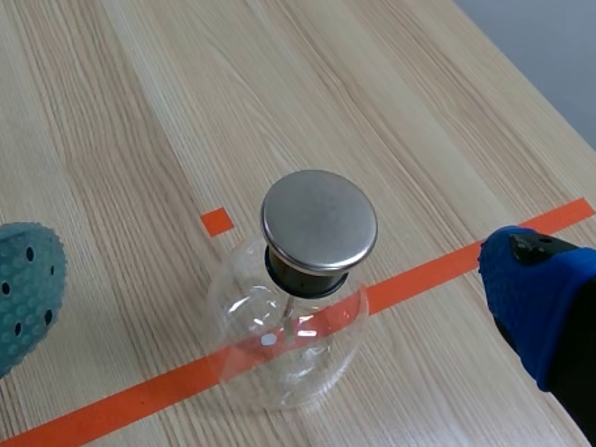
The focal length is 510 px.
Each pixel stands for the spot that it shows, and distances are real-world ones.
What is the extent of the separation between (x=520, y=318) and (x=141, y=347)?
27.3cm

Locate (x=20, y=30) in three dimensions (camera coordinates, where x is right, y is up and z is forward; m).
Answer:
(-0.244, 0.169, 0.461)

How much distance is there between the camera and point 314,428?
310mm

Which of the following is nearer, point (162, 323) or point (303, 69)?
point (162, 323)

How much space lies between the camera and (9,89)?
422 mm

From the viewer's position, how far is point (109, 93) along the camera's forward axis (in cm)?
43.6

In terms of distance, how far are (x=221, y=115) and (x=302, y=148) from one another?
0.246 ft

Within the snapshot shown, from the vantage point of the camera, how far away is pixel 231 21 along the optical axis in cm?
51.4

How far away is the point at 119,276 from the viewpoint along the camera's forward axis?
1.138 ft

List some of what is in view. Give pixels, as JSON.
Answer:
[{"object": "electroscope", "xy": [292, 323]}]

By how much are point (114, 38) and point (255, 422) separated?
1.189ft

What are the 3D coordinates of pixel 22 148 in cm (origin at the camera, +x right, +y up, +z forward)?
(-20.6, 5.6, 39.2)

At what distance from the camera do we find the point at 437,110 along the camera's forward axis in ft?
1.608

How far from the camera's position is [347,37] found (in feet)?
1.743

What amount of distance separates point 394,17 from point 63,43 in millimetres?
338

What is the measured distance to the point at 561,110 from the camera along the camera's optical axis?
99.0 centimetres

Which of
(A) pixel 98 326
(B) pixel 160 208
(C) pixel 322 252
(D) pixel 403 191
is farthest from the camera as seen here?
(D) pixel 403 191

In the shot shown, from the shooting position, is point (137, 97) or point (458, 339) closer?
point (458, 339)
